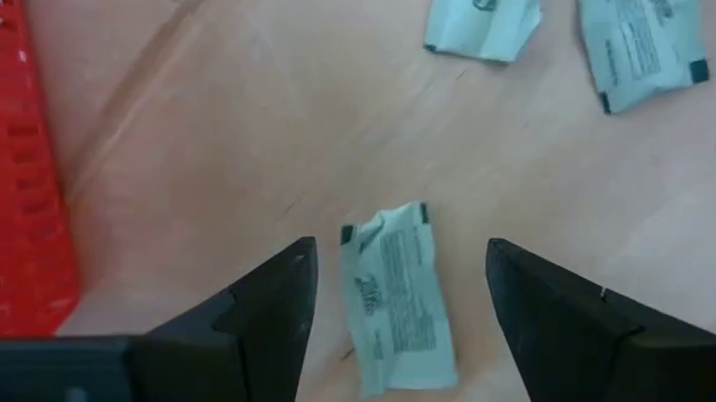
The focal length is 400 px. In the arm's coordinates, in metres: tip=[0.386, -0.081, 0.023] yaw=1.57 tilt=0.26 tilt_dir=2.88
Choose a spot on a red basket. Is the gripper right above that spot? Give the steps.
Red basket: pixel (27, 280)
Going straight down, the gripper lands at: (398, 246)
Offset right in the image ≈ -0.099 m
Offset up in the image ≈ -0.004 m
Image right, in the arm's axes = (cos(yaw), sin(yaw)) = (cos(1.57), sin(1.57)) = (0.001, 1.000)
Image up, in the arm's axes = (-sin(yaw), cos(yaw)) = (-1.000, 0.001)
Move = offset right × image right + offset up × image up = -0.099 × (0.001, 1.000) + (-0.004) × (-1.000, 0.001) = (0.004, -0.099) m
New position = tip + move = (0.386, -0.081) + (0.004, -0.099) = (0.390, -0.180) m
Length of the move = √(0.004² + (-0.099)²) = 0.099 m
Lined up (within 0.02 m)? 0.099 ≥ 0.02, so no
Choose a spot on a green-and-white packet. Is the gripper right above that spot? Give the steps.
Green-and-white packet: pixel (397, 317)
Going straight down, the gripper lands at: (398, 246)
Offset right in the image ≈ 0.001 m
Offset up in the image ≈ -0.023 m
Image right, in the arm's axes = (cos(yaw), sin(yaw)) = (cos(1.57), sin(1.57)) = (0.001, 1.000)
Image up, in the arm's axes = (-sin(yaw), cos(yaw)) = (-1.000, 0.001)
Move = offset right × image right + offset up × image up = 0.001 × (0.001, 1.000) + (-0.023) × (-1.000, 0.001) = (0.023, 0.001) m
New position = tip + move = (0.386, -0.081) + (0.023, 0.001) = (0.409, -0.080) m
Length of the move = √(0.023² + 0.001²) = 0.023 m
Lined up (within 0.02 m)? 0.023 ≥ 0.02, so no
